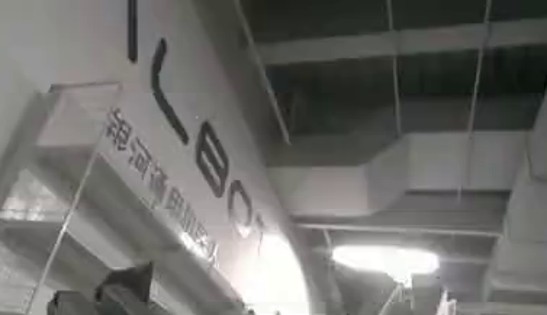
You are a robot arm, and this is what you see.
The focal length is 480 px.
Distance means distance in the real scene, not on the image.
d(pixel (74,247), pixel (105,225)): 40.8 cm
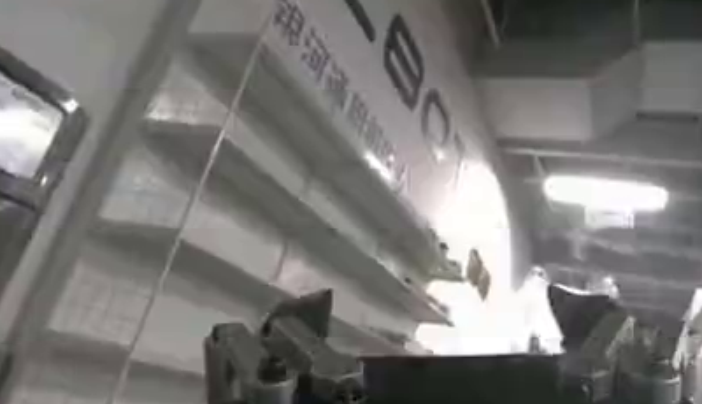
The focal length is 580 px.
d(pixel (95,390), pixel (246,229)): 75.2 cm
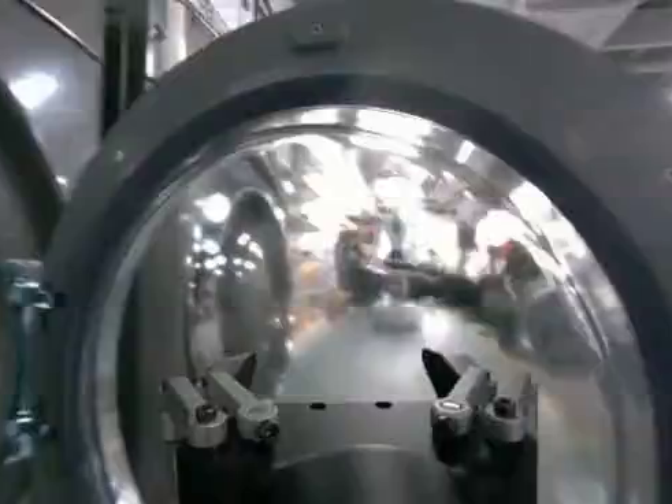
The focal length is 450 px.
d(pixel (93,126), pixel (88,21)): 11.6 cm
